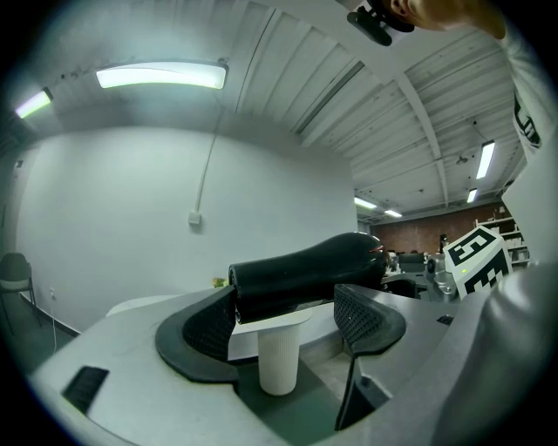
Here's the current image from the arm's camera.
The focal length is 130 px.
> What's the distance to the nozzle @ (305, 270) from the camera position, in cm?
10.0 cm
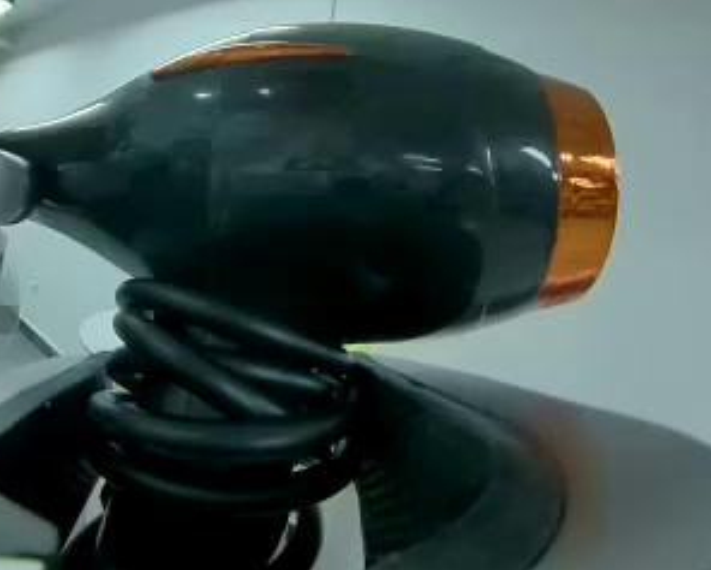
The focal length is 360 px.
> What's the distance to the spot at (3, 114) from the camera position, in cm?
201.1 cm
